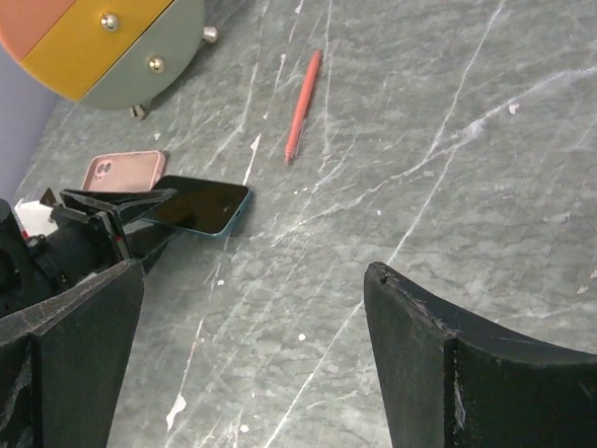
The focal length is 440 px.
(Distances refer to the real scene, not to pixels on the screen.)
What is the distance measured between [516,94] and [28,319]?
1.317 feet

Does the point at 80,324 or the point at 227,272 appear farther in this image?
the point at 227,272

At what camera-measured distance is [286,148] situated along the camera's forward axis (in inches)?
18.47

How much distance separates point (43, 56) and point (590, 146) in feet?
1.830

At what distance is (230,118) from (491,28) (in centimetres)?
29.8

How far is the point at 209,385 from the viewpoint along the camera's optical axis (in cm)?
42.1

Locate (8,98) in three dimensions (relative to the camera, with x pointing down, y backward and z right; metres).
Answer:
(-0.221, -0.735, -0.513)

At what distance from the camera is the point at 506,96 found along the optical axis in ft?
1.268

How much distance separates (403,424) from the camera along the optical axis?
0.108 meters

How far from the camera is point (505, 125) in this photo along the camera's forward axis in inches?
14.90

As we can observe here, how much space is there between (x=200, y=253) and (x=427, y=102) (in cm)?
28.2

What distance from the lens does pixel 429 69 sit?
0.432 meters

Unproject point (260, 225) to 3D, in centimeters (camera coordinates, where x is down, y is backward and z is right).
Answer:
(0.1, -46.0, -4.0)

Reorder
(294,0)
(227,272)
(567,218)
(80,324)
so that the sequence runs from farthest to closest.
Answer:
(294,0) → (227,272) → (567,218) → (80,324)

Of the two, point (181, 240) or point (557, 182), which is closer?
point (557, 182)

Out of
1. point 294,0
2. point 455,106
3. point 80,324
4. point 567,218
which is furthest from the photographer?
point 294,0

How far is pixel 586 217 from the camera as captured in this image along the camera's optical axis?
0.327 m

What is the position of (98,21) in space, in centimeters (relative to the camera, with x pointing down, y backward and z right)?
(-23.7, -49.4, -23.5)

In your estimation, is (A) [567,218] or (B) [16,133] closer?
(A) [567,218]

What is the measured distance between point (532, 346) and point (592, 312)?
0.276 metres

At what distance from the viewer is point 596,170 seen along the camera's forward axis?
335 millimetres

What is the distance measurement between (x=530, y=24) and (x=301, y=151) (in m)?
0.238

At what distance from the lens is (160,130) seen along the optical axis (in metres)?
0.601
